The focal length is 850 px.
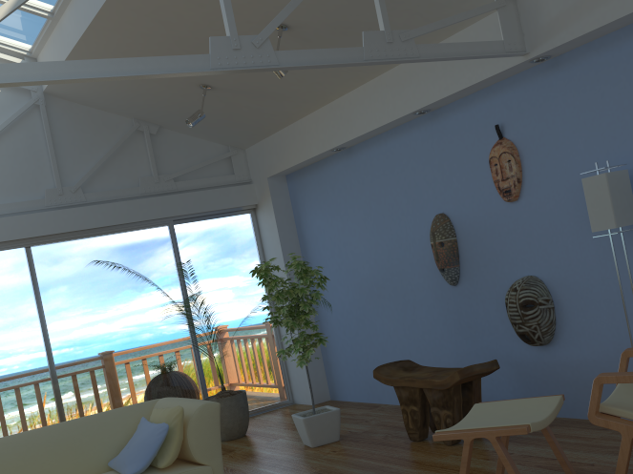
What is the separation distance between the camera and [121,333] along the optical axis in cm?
759

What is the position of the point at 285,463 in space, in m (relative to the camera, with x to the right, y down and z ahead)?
(-0.21, 1.54, 5.71)

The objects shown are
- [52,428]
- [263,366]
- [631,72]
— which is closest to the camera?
[631,72]

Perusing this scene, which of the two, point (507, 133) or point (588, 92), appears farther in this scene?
point (507, 133)

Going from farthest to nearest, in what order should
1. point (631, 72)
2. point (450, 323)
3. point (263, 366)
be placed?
point (263, 366), point (450, 323), point (631, 72)

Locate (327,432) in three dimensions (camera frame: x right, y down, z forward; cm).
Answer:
(8, 141, 603)

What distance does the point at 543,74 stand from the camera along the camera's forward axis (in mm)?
5094

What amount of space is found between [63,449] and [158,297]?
3.01m

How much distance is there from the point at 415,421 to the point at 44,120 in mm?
4244

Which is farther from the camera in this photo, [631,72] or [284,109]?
[284,109]

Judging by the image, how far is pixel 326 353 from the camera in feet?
26.3

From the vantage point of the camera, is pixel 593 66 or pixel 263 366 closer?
pixel 593 66

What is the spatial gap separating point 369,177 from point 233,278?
2.01 metres

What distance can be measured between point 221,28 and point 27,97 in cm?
254

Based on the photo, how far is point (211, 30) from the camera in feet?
19.3

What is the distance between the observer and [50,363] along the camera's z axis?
7.27 meters

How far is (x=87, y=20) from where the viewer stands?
608 cm

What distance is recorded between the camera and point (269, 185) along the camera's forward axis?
807 centimetres

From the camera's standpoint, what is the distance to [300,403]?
820 centimetres

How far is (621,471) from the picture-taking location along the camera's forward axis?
3.31 metres

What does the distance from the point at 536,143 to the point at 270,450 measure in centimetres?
293

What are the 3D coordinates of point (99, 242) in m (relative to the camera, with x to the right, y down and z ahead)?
(-1.93, 0.05, 7.61)

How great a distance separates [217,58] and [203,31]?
2.05 metres
